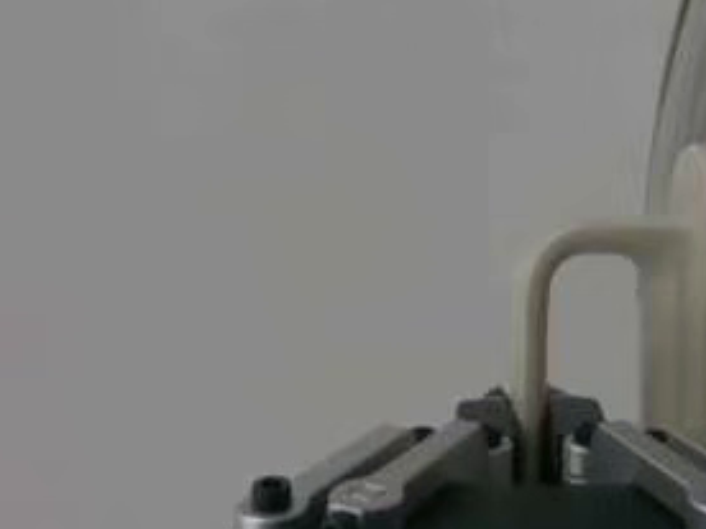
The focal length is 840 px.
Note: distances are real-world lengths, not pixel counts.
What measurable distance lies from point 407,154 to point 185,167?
12.8cm

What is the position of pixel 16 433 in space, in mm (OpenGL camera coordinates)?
(-183, -92, -511)

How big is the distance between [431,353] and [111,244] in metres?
0.192

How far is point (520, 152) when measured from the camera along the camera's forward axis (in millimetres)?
485

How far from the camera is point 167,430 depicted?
0.504 m

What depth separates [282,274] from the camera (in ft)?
1.632

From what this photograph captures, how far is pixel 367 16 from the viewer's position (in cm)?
49.1

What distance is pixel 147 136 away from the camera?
1.655 feet

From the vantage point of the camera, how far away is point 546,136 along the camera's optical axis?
483 mm

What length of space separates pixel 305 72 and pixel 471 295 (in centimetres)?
16.2

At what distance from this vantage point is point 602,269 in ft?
1.597

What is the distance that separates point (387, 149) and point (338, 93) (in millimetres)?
43

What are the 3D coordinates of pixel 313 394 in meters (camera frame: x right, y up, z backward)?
(-0.020, -0.073, -0.496)

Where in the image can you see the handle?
(691,300)

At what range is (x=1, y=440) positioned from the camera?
1.680ft
